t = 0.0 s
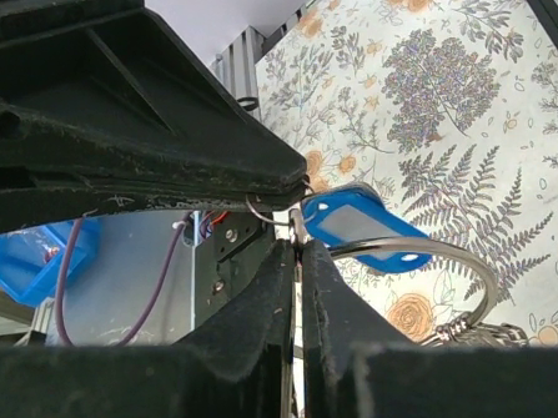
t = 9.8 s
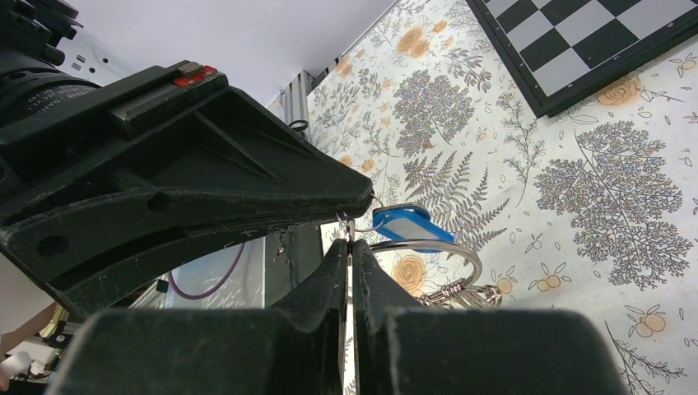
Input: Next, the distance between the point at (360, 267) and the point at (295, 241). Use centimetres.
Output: Roughly 42.5 cm
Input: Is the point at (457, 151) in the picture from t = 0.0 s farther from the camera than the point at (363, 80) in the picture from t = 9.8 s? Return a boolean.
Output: False
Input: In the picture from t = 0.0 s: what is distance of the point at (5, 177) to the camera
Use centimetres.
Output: Roughly 15.3 cm
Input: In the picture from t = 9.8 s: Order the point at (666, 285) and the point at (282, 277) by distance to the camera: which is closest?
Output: The point at (666, 285)
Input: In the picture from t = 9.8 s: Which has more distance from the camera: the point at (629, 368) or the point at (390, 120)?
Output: The point at (390, 120)
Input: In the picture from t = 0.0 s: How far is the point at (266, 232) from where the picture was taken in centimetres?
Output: Roughly 54.8 cm
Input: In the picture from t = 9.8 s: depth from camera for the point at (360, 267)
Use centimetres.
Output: Roughly 10.5 cm
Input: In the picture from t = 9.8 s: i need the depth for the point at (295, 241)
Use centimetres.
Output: Roughly 52.0 cm
